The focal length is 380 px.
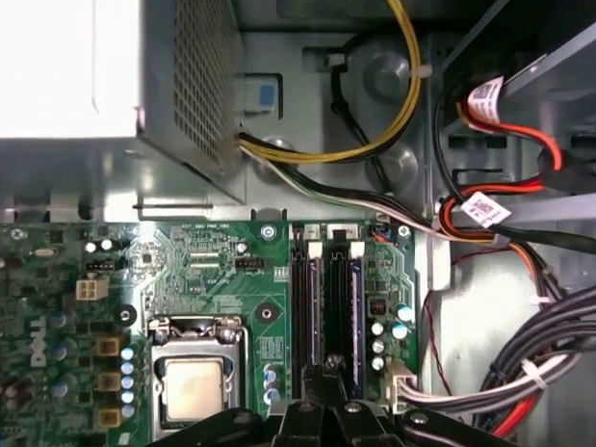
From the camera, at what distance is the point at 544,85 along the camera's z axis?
0.14 metres

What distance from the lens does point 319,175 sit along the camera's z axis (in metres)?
0.21

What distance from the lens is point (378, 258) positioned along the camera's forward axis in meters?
0.20

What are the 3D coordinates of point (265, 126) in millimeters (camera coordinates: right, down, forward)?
(-19, -55, 217)

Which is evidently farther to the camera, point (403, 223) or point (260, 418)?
point (403, 223)

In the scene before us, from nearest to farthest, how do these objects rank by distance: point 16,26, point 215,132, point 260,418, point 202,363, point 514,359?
point 16,26, point 260,418, point 215,132, point 514,359, point 202,363

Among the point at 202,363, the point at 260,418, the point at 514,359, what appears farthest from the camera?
the point at 202,363

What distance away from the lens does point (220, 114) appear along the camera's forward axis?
145 mm

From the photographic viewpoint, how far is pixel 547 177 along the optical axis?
135 mm

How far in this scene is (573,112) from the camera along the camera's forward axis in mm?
170

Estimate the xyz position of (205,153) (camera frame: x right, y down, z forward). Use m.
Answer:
(-0.028, -0.021, 0.115)

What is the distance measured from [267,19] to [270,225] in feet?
0.36

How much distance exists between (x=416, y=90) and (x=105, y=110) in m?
0.13

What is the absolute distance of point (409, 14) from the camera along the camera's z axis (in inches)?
7.82

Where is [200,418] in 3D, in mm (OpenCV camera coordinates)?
(-51, 102, 196)

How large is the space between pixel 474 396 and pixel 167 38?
0.553ft

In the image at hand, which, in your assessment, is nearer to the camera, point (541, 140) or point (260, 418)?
point (260, 418)

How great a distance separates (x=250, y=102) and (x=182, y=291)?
111mm

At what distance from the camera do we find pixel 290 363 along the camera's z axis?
20.1 cm

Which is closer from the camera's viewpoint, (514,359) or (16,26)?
(16,26)

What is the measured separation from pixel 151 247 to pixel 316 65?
0.14 metres

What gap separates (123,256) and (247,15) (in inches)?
5.64

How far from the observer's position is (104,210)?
209mm
